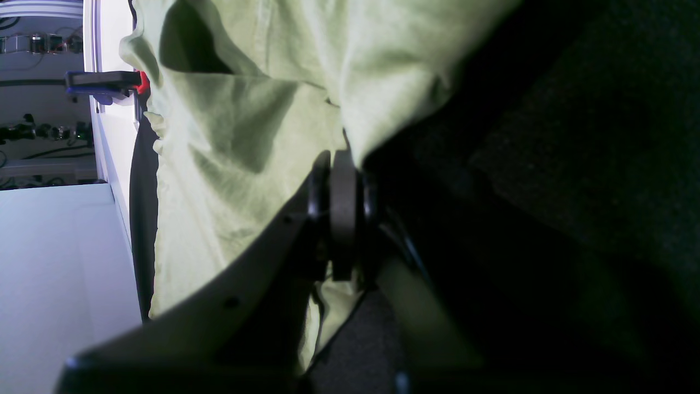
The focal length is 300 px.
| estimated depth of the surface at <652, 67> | 6.8 cm |
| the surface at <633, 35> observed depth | 7.0 cm |
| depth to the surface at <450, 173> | 10.2 cm |
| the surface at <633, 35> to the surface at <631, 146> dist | 2.6 cm |
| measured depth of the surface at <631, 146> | 7.3 cm |
